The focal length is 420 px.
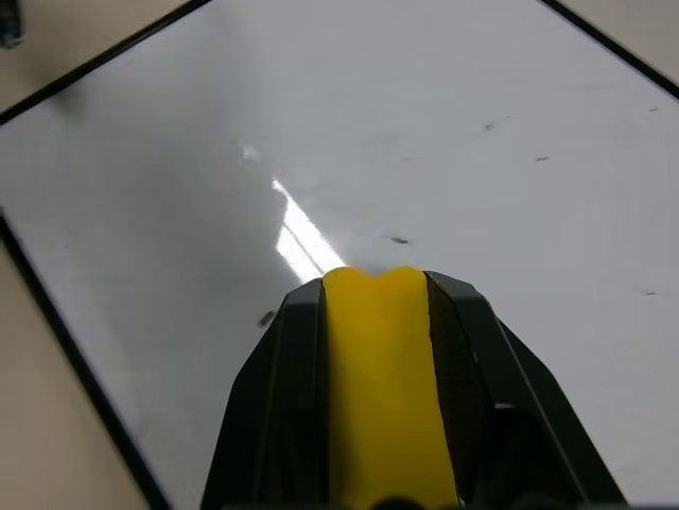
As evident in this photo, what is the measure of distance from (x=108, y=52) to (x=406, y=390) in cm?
15.2

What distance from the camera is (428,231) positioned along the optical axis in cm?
12.5

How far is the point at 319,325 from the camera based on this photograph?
7.8 centimetres

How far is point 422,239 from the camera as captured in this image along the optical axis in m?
0.125

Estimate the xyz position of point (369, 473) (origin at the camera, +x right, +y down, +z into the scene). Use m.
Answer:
(0.007, 0.041, 0.077)

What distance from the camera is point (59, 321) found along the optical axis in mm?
114

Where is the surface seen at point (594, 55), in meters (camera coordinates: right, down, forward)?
(0.092, -0.070, 0.146)

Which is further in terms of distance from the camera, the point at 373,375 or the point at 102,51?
the point at 102,51

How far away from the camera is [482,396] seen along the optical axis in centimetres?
6.3

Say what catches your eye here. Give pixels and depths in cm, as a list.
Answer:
- yellow eraser (379,371): 8.5 cm
- drawings (399,240): 12.5 cm

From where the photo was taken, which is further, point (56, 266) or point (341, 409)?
point (56, 266)

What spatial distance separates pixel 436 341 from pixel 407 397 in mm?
13

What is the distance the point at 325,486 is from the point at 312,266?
0.219 ft

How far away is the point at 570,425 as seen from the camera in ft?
0.199

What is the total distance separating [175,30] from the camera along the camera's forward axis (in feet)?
0.490

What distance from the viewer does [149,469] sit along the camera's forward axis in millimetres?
100

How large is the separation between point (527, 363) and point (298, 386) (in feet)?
0.121
